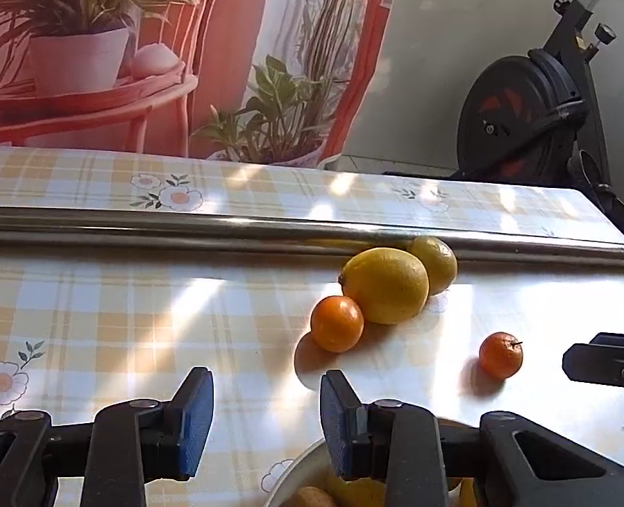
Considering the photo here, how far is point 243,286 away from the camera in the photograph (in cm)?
37.8

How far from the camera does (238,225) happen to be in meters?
0.388

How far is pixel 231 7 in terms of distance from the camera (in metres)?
0.733

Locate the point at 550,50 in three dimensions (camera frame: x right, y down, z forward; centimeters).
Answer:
(65.5, -54.6, 122.7)

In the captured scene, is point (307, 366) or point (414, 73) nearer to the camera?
point (307, 366)

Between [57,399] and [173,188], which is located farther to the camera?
[173,188]

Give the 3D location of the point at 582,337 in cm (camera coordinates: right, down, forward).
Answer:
(25.6, 7.7, 43.7)

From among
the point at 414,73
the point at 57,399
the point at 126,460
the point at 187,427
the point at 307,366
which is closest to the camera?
the point at 126,460

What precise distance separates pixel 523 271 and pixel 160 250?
1.142 ft

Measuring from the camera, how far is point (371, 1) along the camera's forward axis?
0.981 m

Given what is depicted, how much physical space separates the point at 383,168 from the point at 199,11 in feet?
3.543

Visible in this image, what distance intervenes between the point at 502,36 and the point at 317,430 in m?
1.591

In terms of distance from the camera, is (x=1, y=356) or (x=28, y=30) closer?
(x=1, y=356)

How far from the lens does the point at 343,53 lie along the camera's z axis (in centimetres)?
100.4

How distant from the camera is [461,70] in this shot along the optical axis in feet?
5.150

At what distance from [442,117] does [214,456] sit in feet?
5.209

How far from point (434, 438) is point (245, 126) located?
897 millimetres

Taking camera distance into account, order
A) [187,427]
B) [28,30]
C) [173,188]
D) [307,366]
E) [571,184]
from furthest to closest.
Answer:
[571,184]
[28,30]
[173,188]
[307,366]
[187,427]

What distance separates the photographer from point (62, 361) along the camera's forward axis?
282 mm

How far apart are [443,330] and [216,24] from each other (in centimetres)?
58.2

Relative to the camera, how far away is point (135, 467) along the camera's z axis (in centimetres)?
7.5

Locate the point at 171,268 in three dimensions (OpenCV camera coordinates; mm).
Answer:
(-103, 11, 371)

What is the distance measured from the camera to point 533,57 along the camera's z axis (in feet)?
4.150
